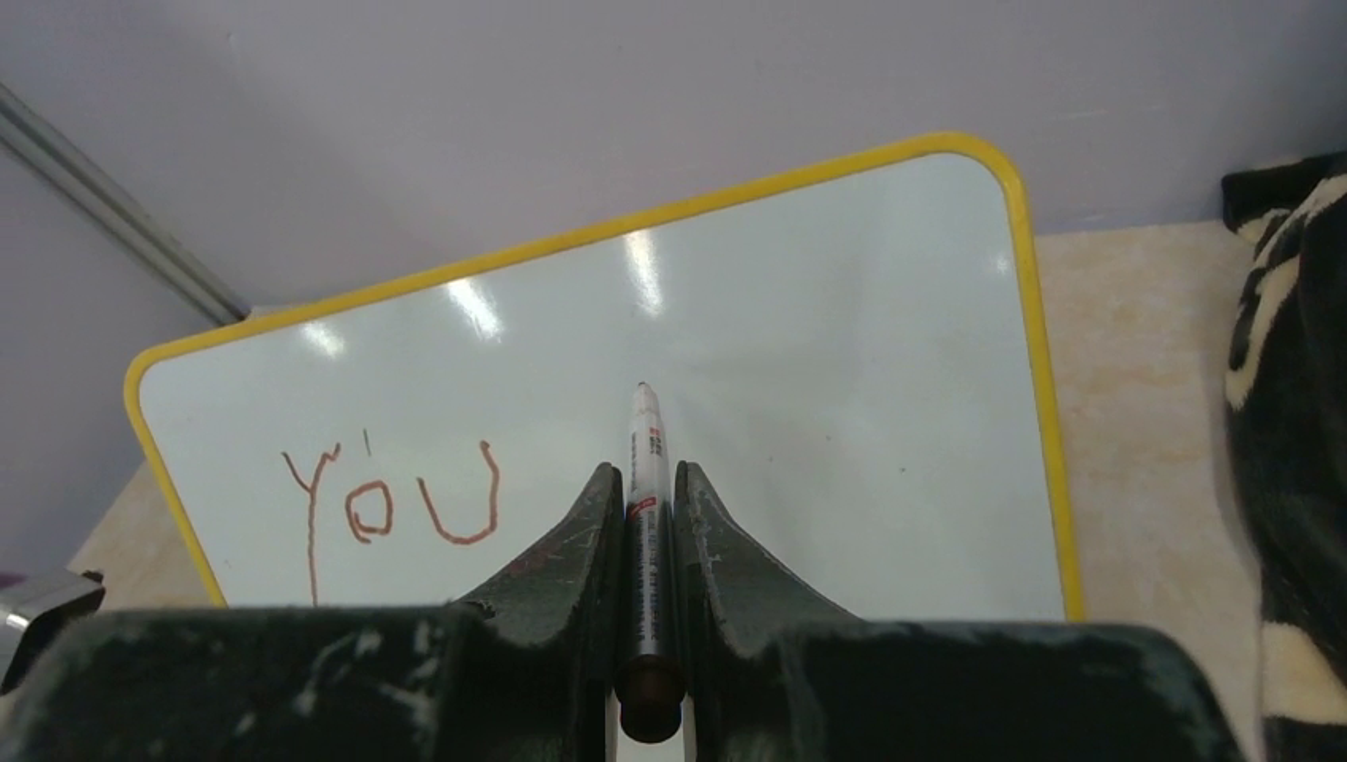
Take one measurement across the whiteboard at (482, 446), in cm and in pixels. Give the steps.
Actual size ≈ 34.6 cm
Endpoints: (166, 490), (1049, 370)
Size in pixels = √((1049 - 166)² + (490 - 370)²) = 891 px
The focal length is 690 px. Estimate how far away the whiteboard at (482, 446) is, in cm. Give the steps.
Distance = focal length × actual size / size in pixels = 690 × 34.6 / 891 = 26.8 cm
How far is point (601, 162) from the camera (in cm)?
53.7
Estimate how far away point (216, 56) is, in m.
0.517
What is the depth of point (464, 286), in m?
0.247
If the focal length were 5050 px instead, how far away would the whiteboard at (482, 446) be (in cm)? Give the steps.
Distance = focal length × actual size / size in pixels = 5050 × 34.6 / 891 = 196.1 cm
